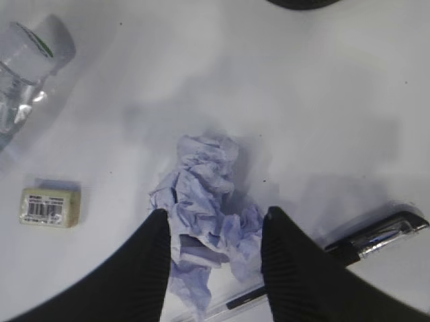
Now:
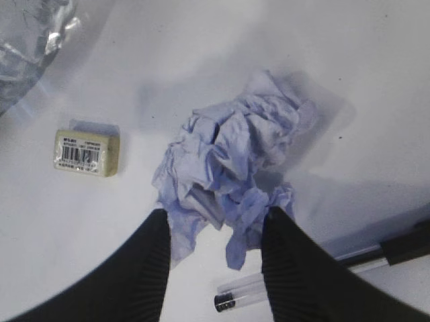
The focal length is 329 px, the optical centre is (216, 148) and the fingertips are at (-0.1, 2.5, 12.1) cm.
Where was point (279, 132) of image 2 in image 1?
[217, 167]
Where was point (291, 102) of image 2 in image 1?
[213, 145]
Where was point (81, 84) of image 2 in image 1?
[46, 147]
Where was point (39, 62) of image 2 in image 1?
[9, 130]
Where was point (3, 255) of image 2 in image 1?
out of view
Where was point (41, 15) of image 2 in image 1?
[12, 93]
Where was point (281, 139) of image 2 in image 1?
[222, 172]
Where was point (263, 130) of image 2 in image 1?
[205, 172]
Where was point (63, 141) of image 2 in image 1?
[29, 199]
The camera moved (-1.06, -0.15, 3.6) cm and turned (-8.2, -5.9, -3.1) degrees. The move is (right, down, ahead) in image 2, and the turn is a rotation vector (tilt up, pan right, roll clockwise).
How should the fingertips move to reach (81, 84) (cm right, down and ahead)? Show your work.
Match in image 1: (46, 147)
Lens distortion: small
Corrected for the turn = (46, 147) rotated by (8.2, 5.9, 3.1) degrees = (87, 93)
Shift in y = 93 − 84 = 9 px, too small to triangulate
Depth ≈ 18.6 cm
Right of the camera = (x − centre x) × depth ÷ focal length = (81 − 216) × 18.6 ÷ 329 = -7.6 cm
Down from the camera = (y − centre y) × depth ÷ focal length = (84 − 148) × 18.6 ÷ 329 = -3.6 cm
Offset = (right, down, depth) − fingertips = (-7.6, -3.6, 18.6) − (-0.1, 2.5, 12.1) = (-7.5, -6.1, 6.5) cm
If I closed now, would that point be between the fingertips? no
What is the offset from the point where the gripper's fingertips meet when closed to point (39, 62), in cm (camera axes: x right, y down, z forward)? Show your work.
Match in image 1: (9, 130)
Lens distortion: small
Corrected for the turn = (9, 130) rotated by (8.2, 5.9, 3.1) degrees = (52, 74)
Shift in x = 52 − 39 = 13 px
Pixels from centre = 52 − 216 = -164 px
Depth = (focal length × move right − pixels from centre × move ahead) ÷ shift = (329 × (-1.06) − (-164) × 3.6) ÷ 13 = (-348.74 − (-590.4)) ÷ 13 = 241.66 ÷ 13 = 18.6 cm
Right of the camera ≈ -9.9 cm
Down from the camera ≈ -4.8 cm
Offset = (right, down, depth) − fingertips = (-9.9, -4.8, 18.6) − (-0.1, 2.5, 12.1) = (-9.8, -7.3, 6.5) cm
If I closed now, would that point be between the fingertips? no
